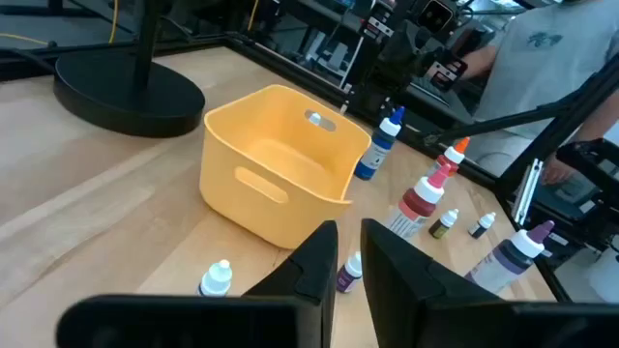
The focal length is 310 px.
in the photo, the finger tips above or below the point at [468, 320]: above
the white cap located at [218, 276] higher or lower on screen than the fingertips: lower
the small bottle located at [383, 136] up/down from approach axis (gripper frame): 42 mm down
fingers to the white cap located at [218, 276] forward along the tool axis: 65 mm
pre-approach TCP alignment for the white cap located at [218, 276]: 69 mm left, 70 mm down
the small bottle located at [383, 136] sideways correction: 89 mm right
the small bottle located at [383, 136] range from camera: 444 mm
